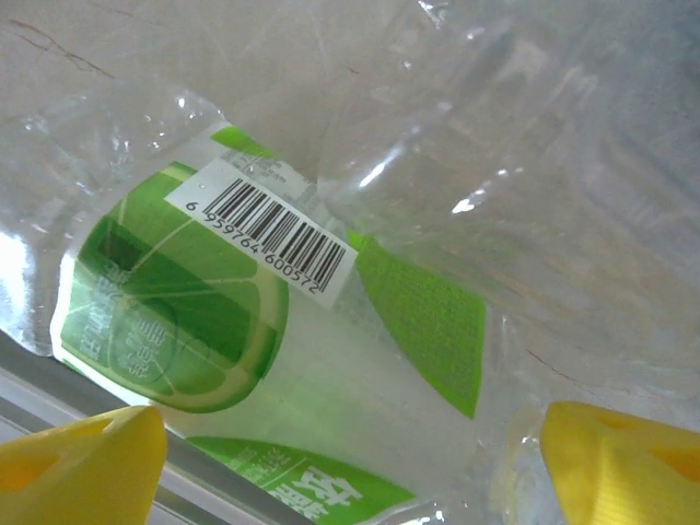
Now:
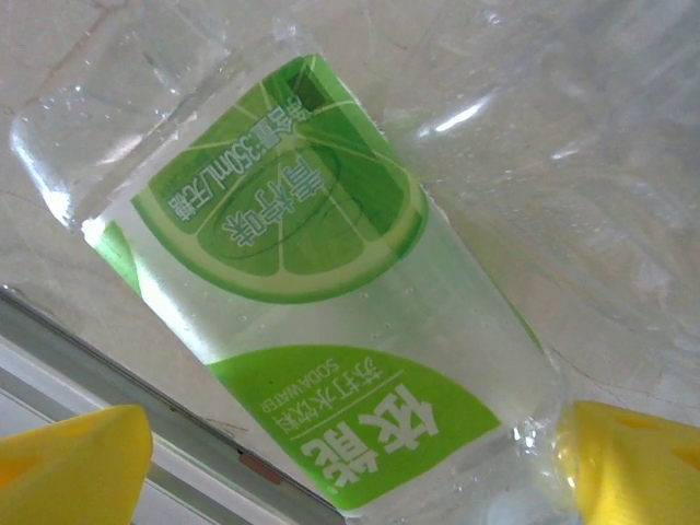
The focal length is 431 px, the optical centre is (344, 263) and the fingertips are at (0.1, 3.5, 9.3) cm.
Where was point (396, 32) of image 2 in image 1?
[350, 59]
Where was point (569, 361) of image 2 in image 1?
[549, 365]
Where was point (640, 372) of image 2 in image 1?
[617, 374]
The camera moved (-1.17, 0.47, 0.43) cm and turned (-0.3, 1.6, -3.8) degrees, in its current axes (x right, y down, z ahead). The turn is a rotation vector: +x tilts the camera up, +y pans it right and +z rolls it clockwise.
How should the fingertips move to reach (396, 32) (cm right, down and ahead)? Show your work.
In image 1: (350, 59)
Lens distortion: small
With the camera's turn undone = (350, 59) rotated by (0.3, -1.6, 3.8) degrees = (352, 57)
Disparity in x = 352 − 396 = -44 px
Pixels from centre = 352 − 344 = 8 px
Depth = (focal length × move right − pixels from centre × move ahead) ÷ disparity = (431 × (-1.17) − 8 × 0.43) ÷ (-44) = (-504.27 − 3.44) ÷ (-44) = -507.71 ÷ (-44) = 11.5 cm
Right of the camera = (x − centre x) × depth ÷ focal length = (396 − 344) × 11.5 ÷ 431 = 1.4 cm
Down from the camera = (y − centre y) × depth ÷ focal length = (32 − 263) × 11.5 ÷ 431 = -6.2 cm
From the fingertips = (right, down, depth) − fingertips = (1.4, -6.2, 11.5) − (0.1, 3.5, 9.3) = (1.3, -9.7, 2.2) cm
Between the fingers? no
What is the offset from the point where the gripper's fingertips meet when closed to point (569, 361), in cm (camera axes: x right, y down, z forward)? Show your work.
In image 1: (549, 365)
Lens distortion: small
With the camera's turn undone = (549, 365) rotated by (0.3, -1.6, 3.8) degrees = (527, 374)
Disparity in x = 527 − 569 = -42 px
Pixels from centre = 527 − 344 = 183 px
Depth = (focal length × move right − pixels from centre × move ahead) ÷ disparity = (431 × (-1.17) − 183 × 0.43) ÷ (-42) = (-504.27 − 78.69) ÷ (-42) = -582.96 ÷ (-42) = 13.9 cm
Right of the camera = (x − centre x) × depth ÷ focal length = (569 − 344) × 13.9 ÷ 431 = 7.3 cm
Down from the camera = (y − centre y) × depth ÷ focal length = (361 − 263) × 13.9 ÷ 431 = 3.2 cm
From the fingertips = (right, down, depth) − fingertips = (7.3, 3.2, 13.9) − (0.1, 3.5, 9.3) = (7.2, -0.3, 4.6) cm
Between the fingers? no
